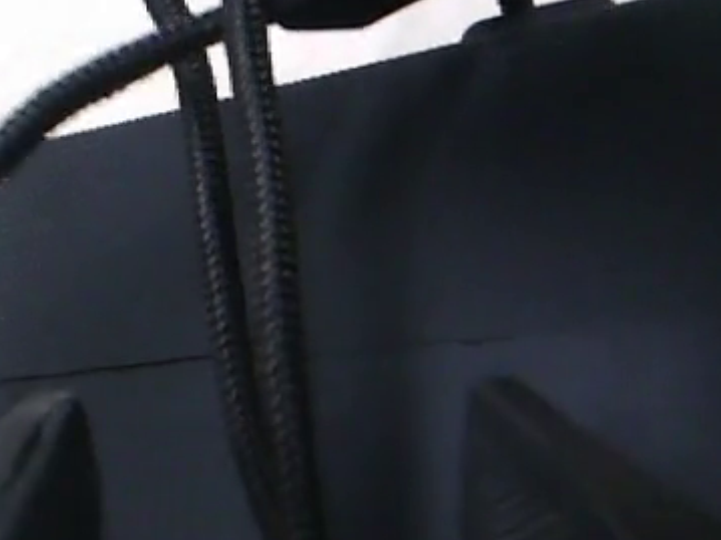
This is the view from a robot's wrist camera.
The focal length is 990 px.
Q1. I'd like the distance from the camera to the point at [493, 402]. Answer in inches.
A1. Approximately 4.3 inches.

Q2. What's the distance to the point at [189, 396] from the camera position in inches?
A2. Approximately 7.4 inches.

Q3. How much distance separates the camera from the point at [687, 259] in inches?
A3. Approximately 6.4 inches.

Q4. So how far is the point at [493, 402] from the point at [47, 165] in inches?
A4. Approximately 6.0 inches.

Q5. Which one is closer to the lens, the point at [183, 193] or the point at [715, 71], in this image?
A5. The point at [715, 71].

